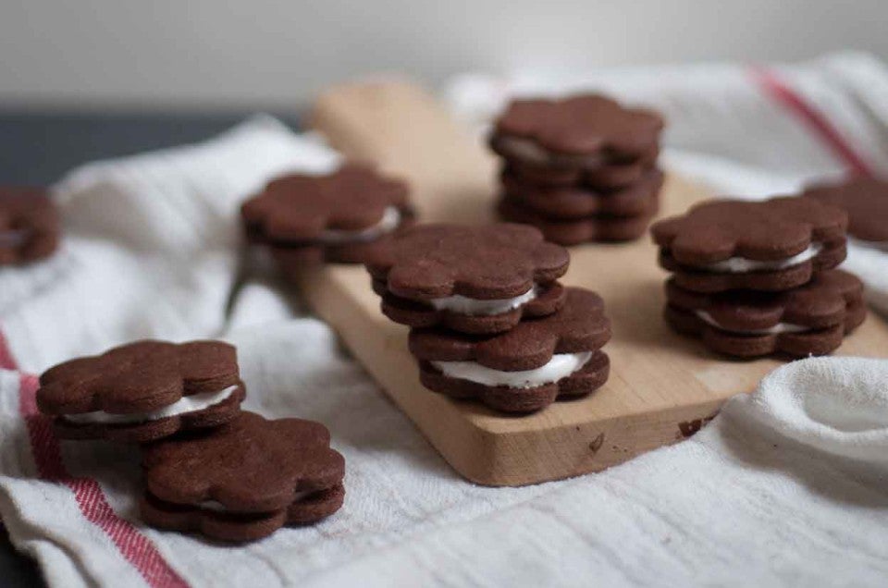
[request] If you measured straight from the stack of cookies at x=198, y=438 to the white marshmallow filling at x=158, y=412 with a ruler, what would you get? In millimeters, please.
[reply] Best guess: 14mm.
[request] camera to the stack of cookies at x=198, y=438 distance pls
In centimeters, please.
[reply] 57.5cm, roughly.
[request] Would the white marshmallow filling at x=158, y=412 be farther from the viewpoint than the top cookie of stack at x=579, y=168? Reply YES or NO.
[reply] NO
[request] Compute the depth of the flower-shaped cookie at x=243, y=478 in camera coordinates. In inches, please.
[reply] The depth is 21.6in.
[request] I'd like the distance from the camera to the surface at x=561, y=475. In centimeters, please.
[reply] About 58.5cm from the camera.
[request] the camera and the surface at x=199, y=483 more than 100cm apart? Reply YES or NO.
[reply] NO
